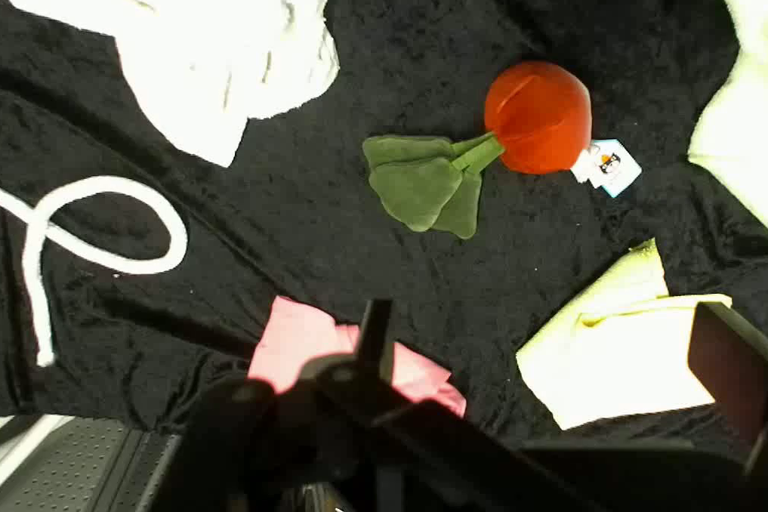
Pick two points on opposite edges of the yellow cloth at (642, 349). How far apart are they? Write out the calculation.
True size ~ 20.2 cm
Edge pixels: (557, 422), (707, 294)
Size in the image = sqrt((707 - 557)**2 + (422 - 294)**2) = 197 px
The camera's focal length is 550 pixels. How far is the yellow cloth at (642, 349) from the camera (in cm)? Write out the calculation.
Distance = focal length * true size / size in the image = 550 * 20.2 / 197 = 56.4 cm
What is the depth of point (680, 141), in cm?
44.5
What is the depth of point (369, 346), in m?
0.13
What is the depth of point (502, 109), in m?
0.39
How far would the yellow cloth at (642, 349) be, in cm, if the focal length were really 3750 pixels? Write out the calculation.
Distance = focal length * true size / size in the image = 3750 * 20.2 / 197 = 384.5 cm
